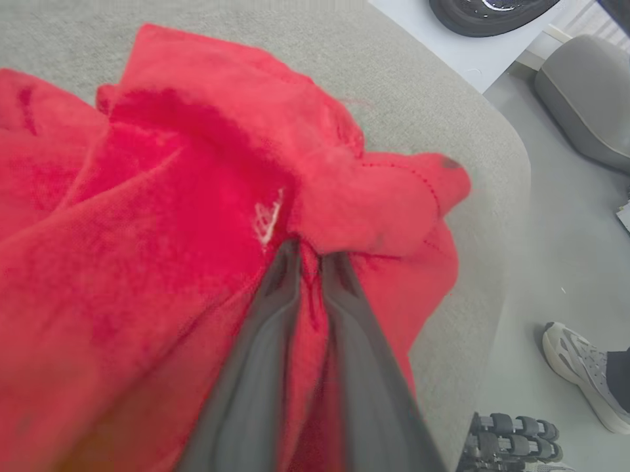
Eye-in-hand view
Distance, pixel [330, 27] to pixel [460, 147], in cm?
16.8 centimetres
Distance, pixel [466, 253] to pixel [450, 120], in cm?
15.4 centimetres
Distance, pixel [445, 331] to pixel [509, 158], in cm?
22.5 centimetres
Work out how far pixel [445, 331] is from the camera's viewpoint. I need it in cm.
17.5 centimetres
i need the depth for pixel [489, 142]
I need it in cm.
31.2 centimetres
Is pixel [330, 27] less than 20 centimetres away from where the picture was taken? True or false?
false
